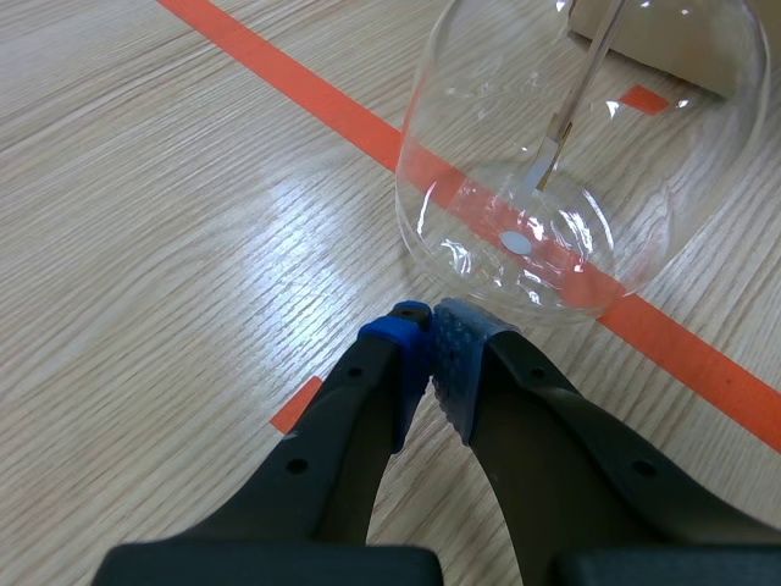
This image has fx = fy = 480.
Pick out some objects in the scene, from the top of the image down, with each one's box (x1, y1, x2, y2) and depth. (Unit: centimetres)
1. brown cardboard box: [570, 0, 781, 96]; 22.7 cm
2. clear plastic bowl: [397, 0, 769, 324]; 18.9 cm

